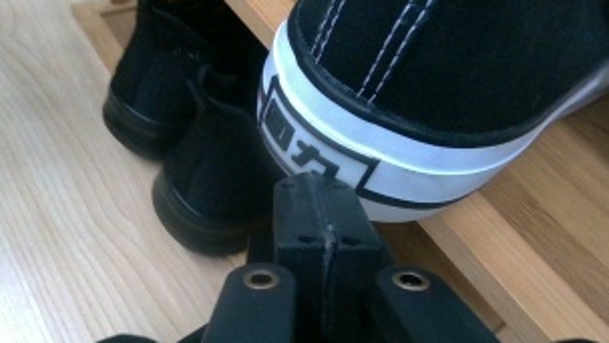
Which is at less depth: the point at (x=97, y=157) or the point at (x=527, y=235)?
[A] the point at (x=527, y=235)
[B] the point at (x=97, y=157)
A
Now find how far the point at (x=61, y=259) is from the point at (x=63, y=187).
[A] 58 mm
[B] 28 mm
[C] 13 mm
A
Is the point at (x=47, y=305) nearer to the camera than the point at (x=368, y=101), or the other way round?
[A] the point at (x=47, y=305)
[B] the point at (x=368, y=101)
B
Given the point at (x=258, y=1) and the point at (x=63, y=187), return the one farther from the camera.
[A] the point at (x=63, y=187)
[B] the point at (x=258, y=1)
A
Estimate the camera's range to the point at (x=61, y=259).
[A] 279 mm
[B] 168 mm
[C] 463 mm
A
